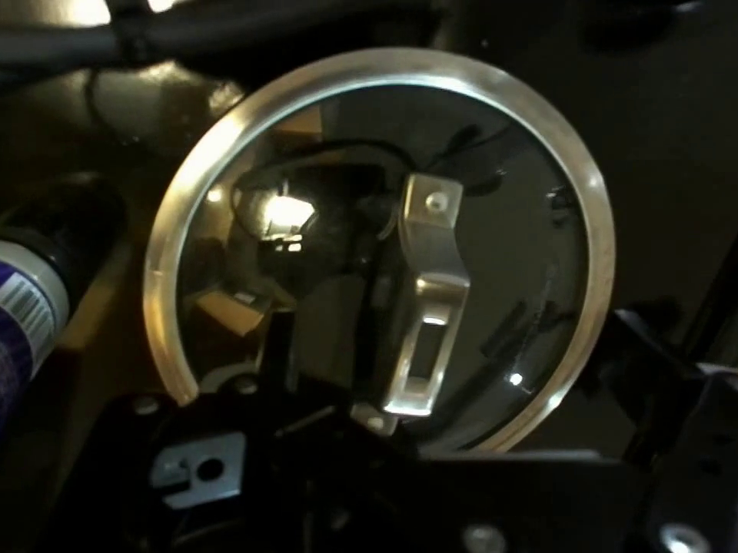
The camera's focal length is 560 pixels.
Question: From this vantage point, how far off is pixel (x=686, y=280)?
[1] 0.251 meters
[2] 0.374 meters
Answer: [1] 0.251 meters

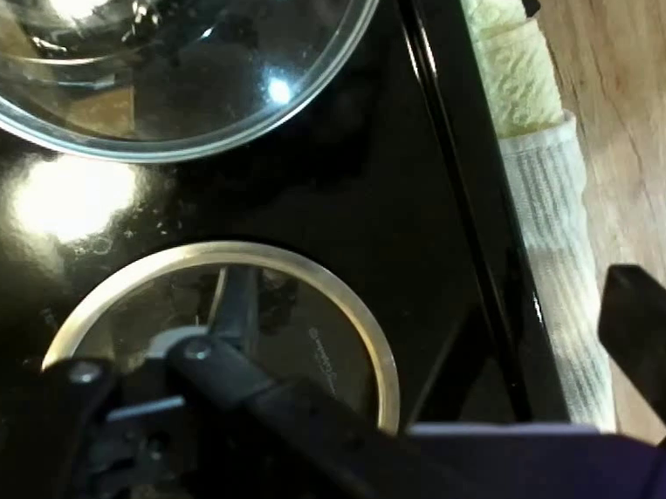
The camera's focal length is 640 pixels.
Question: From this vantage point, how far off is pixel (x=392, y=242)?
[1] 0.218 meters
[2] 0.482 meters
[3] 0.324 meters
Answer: [3] 0.324 meters

